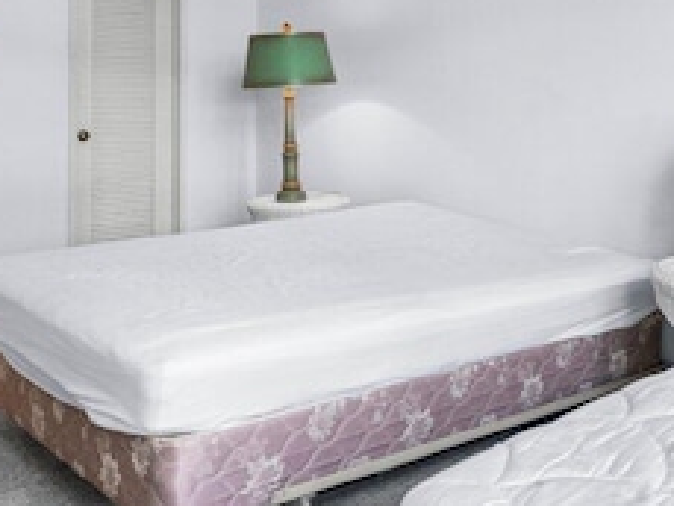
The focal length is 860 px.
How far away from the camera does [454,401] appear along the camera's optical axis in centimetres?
249

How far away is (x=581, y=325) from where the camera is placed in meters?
2.74

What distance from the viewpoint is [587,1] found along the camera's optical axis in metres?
3.26

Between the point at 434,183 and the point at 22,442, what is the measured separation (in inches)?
82.0

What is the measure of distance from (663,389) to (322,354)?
0.95m

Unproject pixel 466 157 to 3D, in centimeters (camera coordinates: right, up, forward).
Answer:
(61, 46, 396)

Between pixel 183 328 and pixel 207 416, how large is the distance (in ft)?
0.77

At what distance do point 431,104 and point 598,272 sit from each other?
1581mm

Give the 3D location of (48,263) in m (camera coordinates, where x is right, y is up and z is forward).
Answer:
(-0.93, -0.01, 2.98)

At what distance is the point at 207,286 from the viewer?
265 cm

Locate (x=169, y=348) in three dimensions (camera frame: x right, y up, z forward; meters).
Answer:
(-0.38, -0.21, 2.10)

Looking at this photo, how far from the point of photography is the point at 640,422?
140 cm

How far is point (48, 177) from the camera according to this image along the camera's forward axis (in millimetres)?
4891

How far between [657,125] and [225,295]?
5.59ft

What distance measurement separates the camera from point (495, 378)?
8.42 feet

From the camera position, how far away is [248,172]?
18.1 feet

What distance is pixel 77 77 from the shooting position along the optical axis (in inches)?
193

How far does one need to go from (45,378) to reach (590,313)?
1.62 meters
